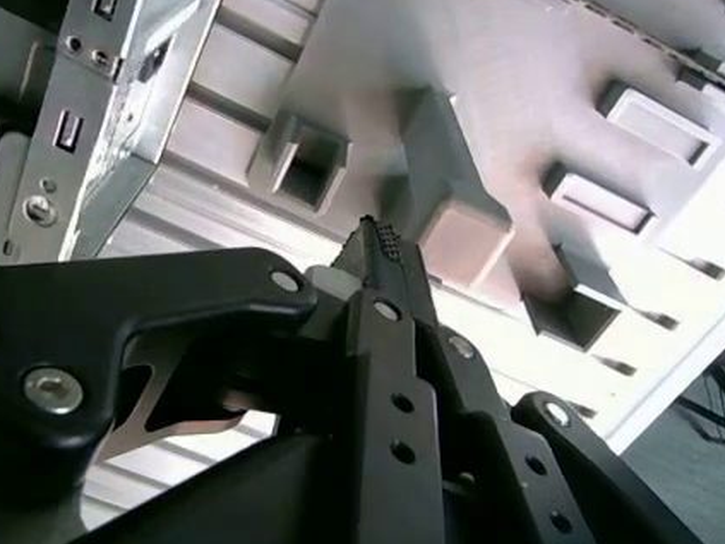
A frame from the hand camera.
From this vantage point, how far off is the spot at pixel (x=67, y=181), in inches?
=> 7.3 in
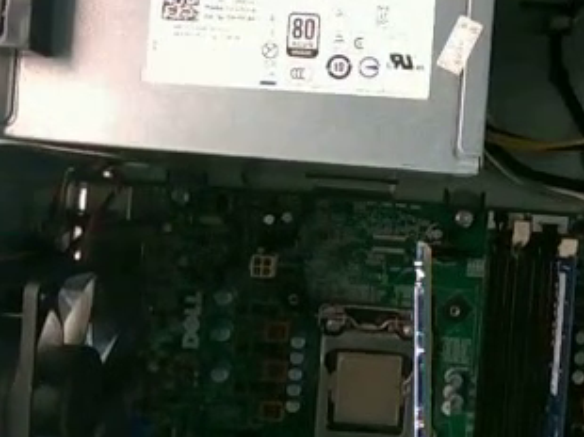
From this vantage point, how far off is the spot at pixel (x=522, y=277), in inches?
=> 13.0 in
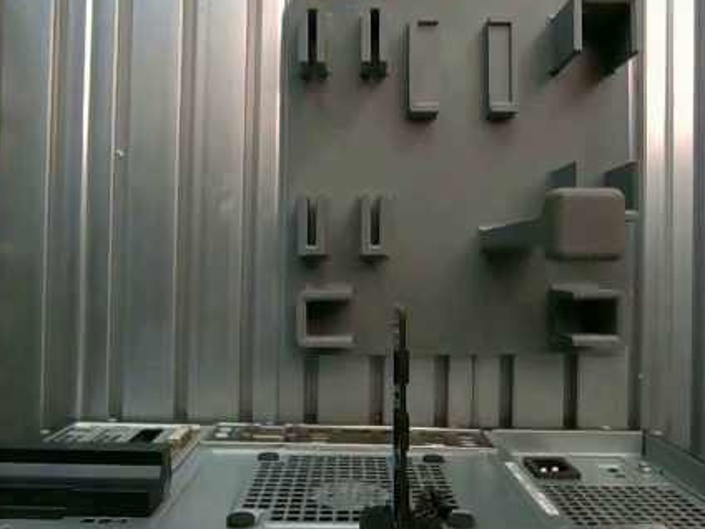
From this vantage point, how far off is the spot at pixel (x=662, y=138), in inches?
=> 15.9 in
